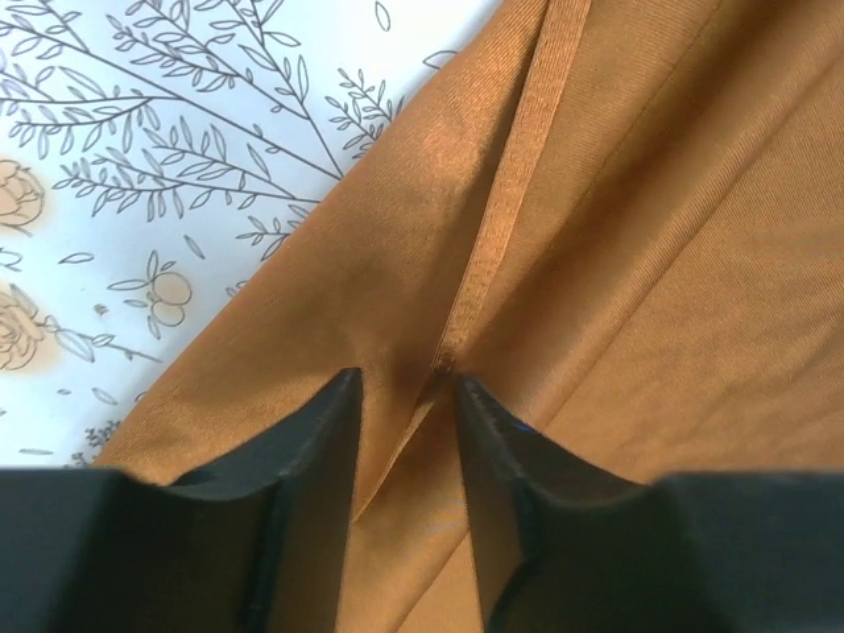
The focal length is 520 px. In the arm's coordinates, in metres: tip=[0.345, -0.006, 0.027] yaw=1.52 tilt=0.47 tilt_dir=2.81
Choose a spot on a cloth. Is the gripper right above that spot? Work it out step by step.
Cloth: at (599, 210)
Spot straight below the gripper: (406, 381)
Error right in the image ~ 0.051 m
Error up in the image ~ 0.049 m
Image right, in the arm's axes = (cos(yaw), sin(yaw)) = (cos(1.52), sin(1.52)) = (0.051, 0.999)
Image up, in the arm's axes = (-sin(yaw), cos(yaw)) = (-0.999, 0.051)
Move = error right * image right + error up * image up = 0.051 * (0.051, 0.999) + 0.049 * (-0.999, 0.051) = (-0.046, 0.053) m
Goal = tip + move = (0.345, -0.006) + (-0.046, 0.053) = (0.299, 0.047) m
Length of the move = sqrt((-0.046)**2 + 0.053**2) = 0.070 m
Lined up (within 0.02 m)? 0.070 >= 0.02, so no
